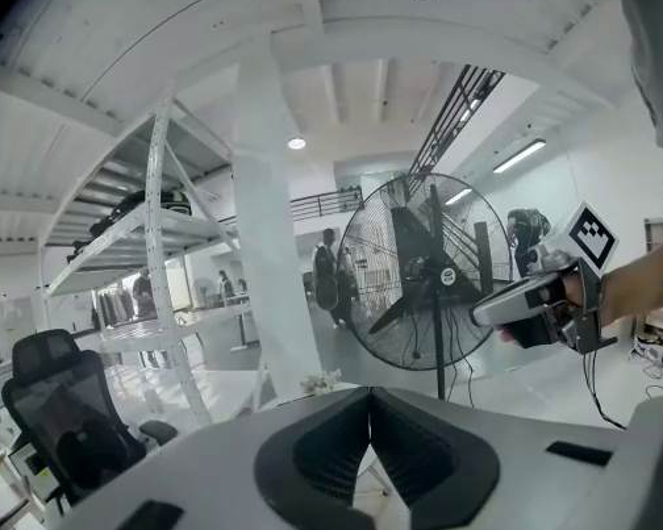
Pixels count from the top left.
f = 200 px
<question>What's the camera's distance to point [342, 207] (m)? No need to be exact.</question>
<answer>About 5.20 metres from the camera.</answer>
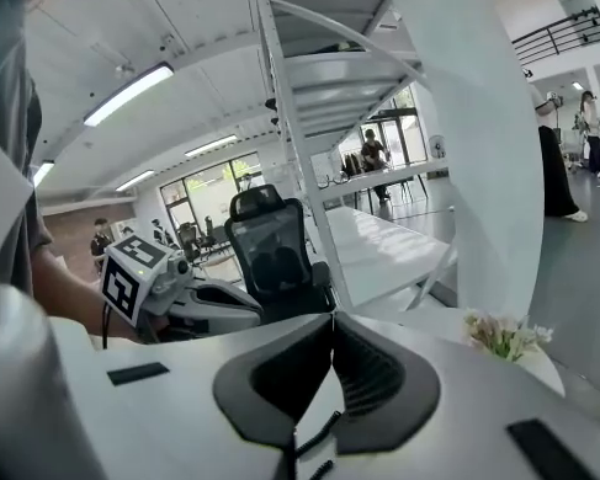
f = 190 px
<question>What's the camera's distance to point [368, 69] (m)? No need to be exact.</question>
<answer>About 0.50 metres from the camera.</answer>
